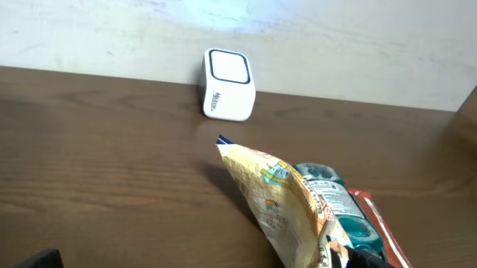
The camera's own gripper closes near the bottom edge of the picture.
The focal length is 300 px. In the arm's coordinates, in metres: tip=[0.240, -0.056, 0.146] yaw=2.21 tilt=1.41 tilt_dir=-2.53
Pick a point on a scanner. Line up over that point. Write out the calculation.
Scanner: at (228, 84)
Where the gripper would land: below the picture
Offset right in the picture: about 0.061 m
Offset up in the picture: about 0.422 m
Picture right, in the arm's axes = (cos(yaw), sin(yaw)) = (cos(2.21), sin(2.21)) = (-0.597, 0.803)
Picture up, in the arm's axes = (-sin(yaw), cos(yaw)) = (-0.803, -0.597)
Move = offset right * picture right + offset up * picture up = 0.061 * (-0.597, 0.803) + 0.422 * (-0.803, -0.597) = (-0.375, -0.203) m
New position = tip + move = (0.240, -0.056) + (-0.375, -0.203) = (-0.135, -0.259) m
Length of the move = sqrt((-0.375)^2 + (-0.203)^2) = 0.426 m
Already lined up (within 0.02 m)? 0.426 >= 0.02, so no
